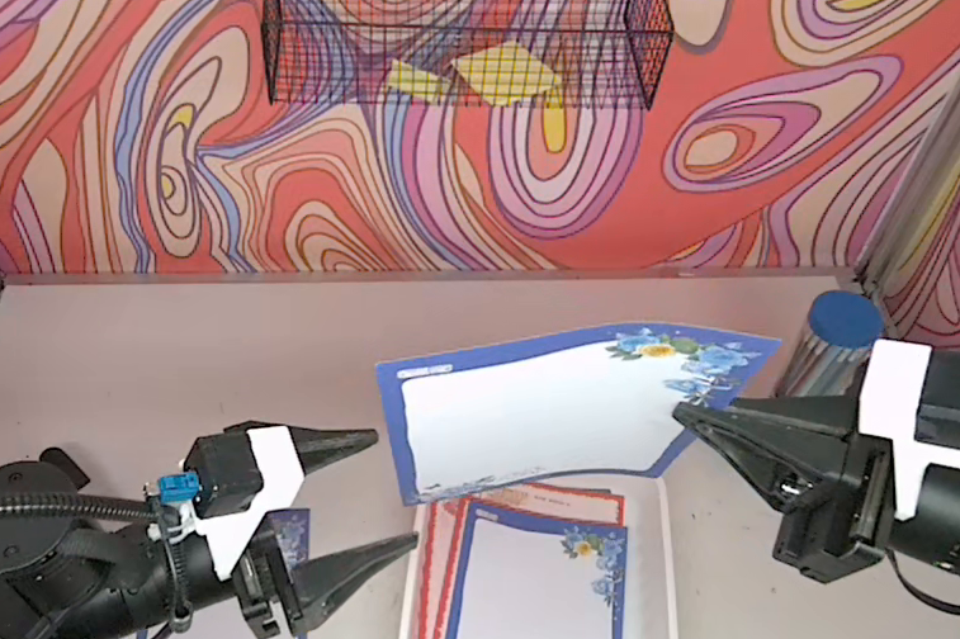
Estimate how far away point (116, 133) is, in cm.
110.4
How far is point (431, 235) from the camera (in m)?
1.223
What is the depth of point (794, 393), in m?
0.990
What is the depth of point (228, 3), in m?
0.982
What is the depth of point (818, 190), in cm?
117.9
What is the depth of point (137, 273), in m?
1.257
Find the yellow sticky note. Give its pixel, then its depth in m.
(502, 72), 0.926 m
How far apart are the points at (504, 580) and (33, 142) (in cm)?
74.6
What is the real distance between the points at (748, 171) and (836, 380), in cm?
33.7
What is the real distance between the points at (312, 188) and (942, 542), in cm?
86.7
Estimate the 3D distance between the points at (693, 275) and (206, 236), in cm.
65.2
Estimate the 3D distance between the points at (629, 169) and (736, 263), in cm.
23.6
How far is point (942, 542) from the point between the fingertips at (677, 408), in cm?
13.2
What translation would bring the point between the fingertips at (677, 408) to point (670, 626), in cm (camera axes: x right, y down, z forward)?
10.8, 21.7, 37.3
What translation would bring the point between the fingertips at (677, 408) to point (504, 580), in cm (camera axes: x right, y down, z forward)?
-3.2, 19.5, 46.4
